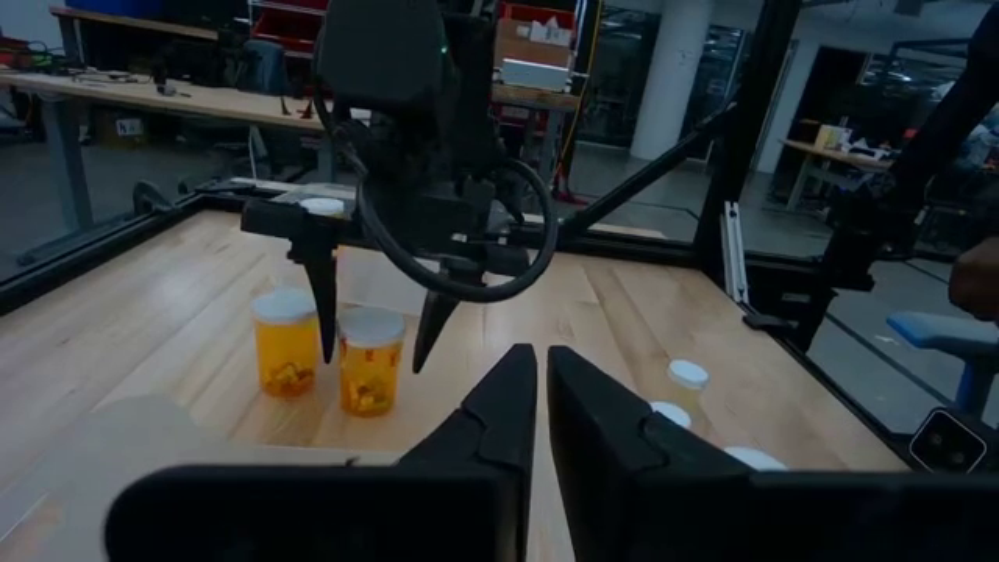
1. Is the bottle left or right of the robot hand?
Left.
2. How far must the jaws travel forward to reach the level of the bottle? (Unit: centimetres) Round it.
Around 20 centimeters.
